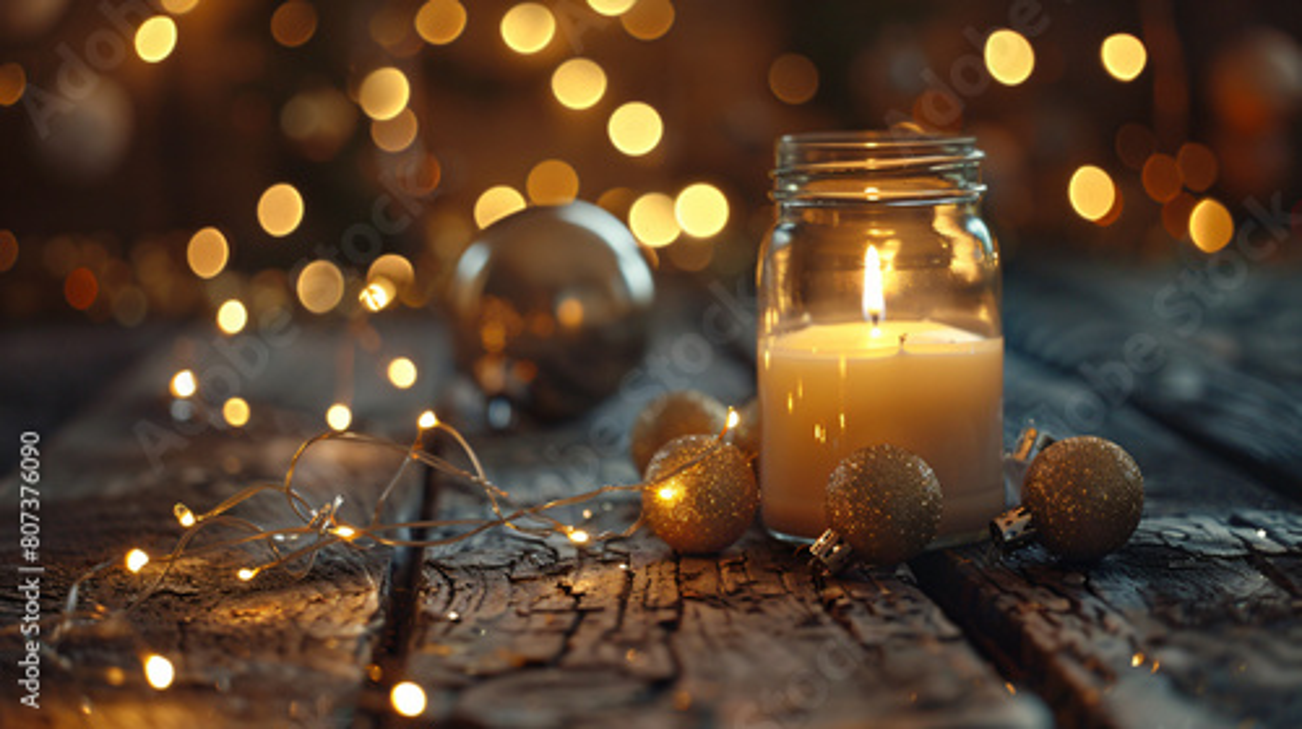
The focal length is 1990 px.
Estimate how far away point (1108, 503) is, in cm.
60.1
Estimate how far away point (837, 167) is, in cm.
64.3
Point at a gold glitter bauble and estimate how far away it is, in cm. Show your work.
Position in the image: (1084, 498)
Endpoints: (1081, 438), (1084, 561)
Span in pixels = sqrt((1084 - 1081)^2 + (561 - 438)^2) = 123 px
Real span ≈ 3.7 cm
Depth = focal length * real span / span in pixels = 1990 * 3.7 / 123 = 59.9 cm
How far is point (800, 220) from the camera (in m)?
0.67
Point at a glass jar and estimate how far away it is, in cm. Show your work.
Position in the image: (878, 321)
Endpoints: (878, 134), (936, 545)
Span in pixels = sqrt((936 - 878)^2 + (545 - 134)^2) = 415 px
Real span ≈ 13.6 cm
Depth = focal length * real span / span in pixels = 1990 * 13.6 / 415 = 65.2 cm
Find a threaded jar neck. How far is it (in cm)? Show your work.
Position in the image: (876, 170)
Endpoints: (774, 170), (980, 170)
Span in pixels = 980 - 774 = 206 px
Real span ≈ 6.7 cm
Depth = focal length * real span / span in pixels = 1990 * 6.7 / 206 = 64.7 cm
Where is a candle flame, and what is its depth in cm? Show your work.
Position in the image: (873, 287)
Endpoints: (871, 246), (876, 331)
Span in pixels = sqrt((876 - 871)^2 + (331 - 246)^2) = 85 px
Real span ≈ 2.8 cm
Depth = focal length * real span / span in pixels = 1990 * 2.8 / 85 = 65.6 cm
